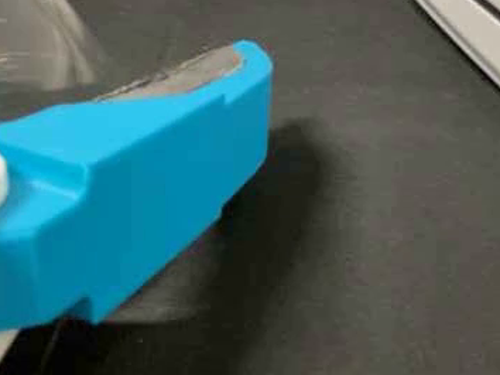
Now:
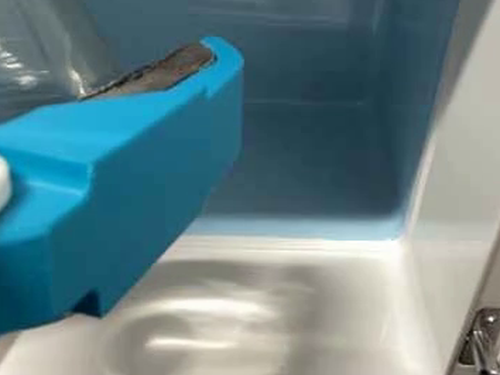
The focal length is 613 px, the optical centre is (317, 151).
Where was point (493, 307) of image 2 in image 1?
out of view
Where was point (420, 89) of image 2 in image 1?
out of view
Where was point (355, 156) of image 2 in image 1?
out of view
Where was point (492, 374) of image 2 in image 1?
out of view
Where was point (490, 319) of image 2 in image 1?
out of view
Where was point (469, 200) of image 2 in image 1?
out of view
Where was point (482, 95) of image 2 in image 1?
out of view
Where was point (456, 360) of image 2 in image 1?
out of view
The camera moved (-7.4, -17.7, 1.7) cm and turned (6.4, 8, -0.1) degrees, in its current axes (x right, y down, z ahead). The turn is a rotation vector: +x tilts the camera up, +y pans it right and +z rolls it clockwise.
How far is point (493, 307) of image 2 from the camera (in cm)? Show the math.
In image 1: out of view, so can't triangulate
Estimated depth ≈ 22.8 cm
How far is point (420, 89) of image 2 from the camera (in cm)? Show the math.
In image 1: out of view, so can't triangulate
Estimated depth ≈ 29.6 cm
